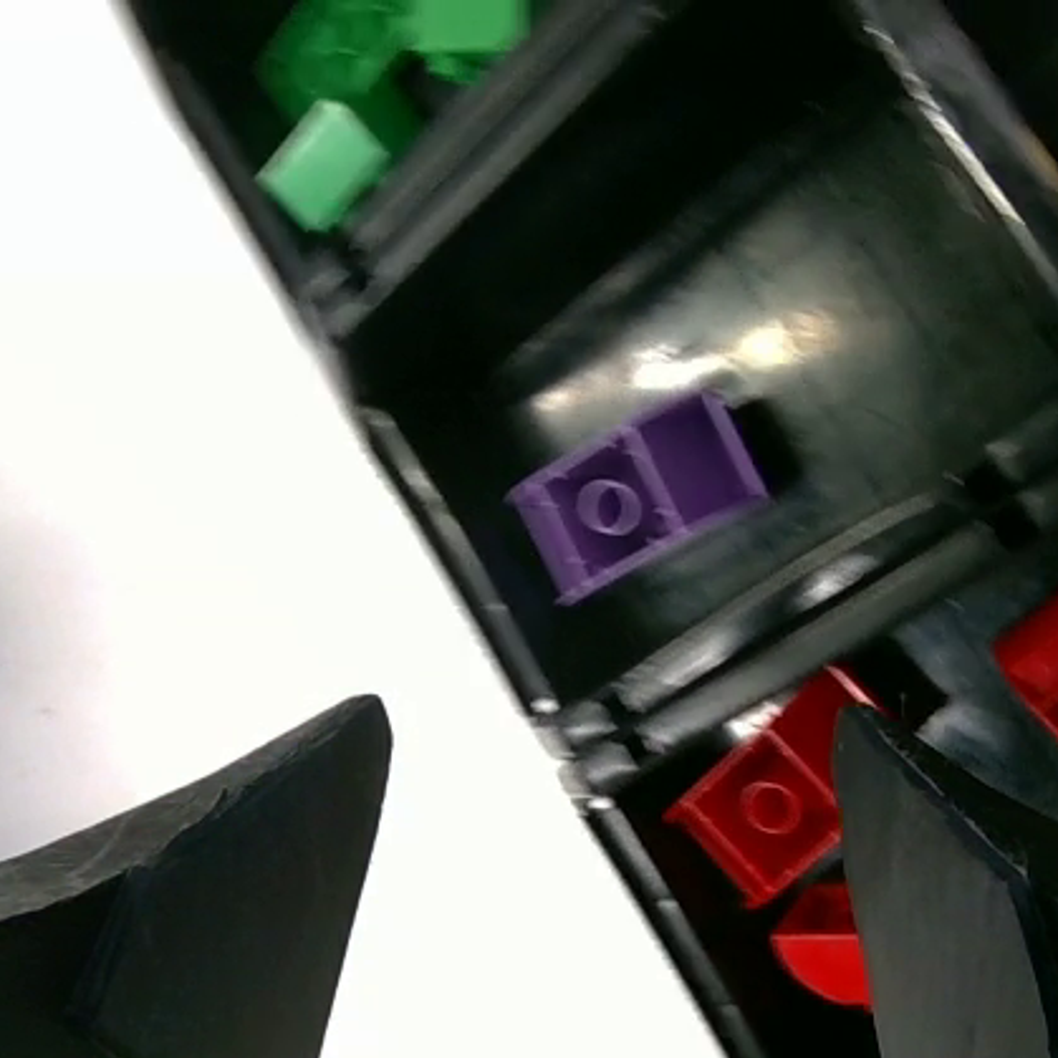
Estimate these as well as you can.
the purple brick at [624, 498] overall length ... 0.059 m
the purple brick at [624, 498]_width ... 0.031 m
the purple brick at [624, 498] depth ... 0.247 m
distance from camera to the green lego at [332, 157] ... 0.266 m
